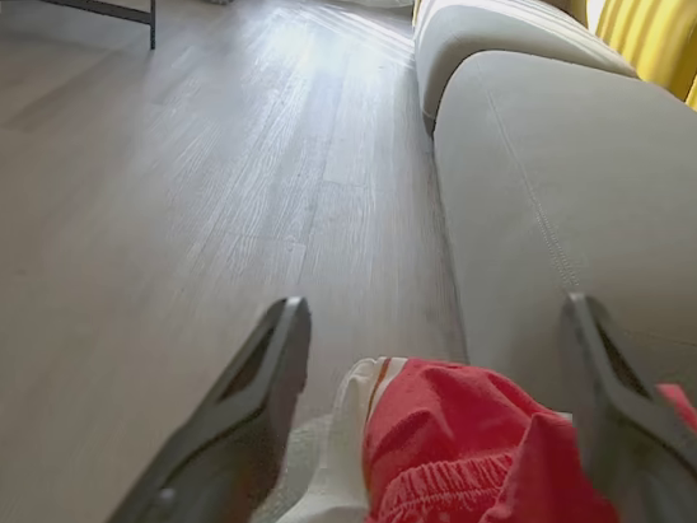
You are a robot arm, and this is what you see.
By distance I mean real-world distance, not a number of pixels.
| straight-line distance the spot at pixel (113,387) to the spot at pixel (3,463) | 0.157 meters |
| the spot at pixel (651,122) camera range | 1.105 meters |
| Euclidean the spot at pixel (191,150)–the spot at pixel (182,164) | 0.086 meters |
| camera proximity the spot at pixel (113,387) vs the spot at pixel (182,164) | the spot at pixel (113,387) |
